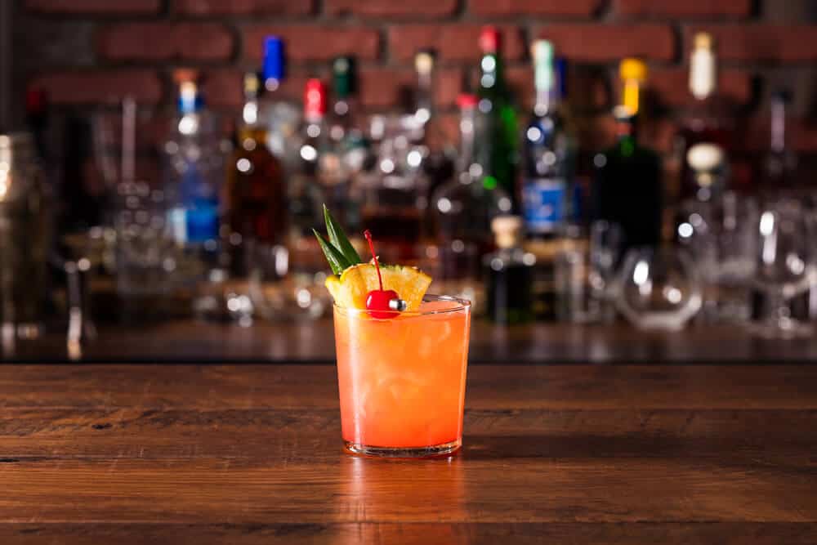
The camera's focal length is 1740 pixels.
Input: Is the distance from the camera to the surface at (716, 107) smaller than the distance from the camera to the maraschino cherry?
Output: No
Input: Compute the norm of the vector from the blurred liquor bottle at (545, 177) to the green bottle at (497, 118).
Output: About 0.09 m
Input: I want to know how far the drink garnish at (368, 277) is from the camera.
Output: About 1.03 m
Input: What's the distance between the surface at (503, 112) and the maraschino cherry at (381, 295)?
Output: About 1.02 m
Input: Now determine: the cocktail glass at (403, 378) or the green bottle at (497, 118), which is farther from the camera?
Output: The green bottle
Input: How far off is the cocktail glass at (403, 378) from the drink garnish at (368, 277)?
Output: About 0.06 m
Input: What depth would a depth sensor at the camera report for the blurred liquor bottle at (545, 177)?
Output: About 1.98 m
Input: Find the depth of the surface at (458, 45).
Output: About 2.04 m
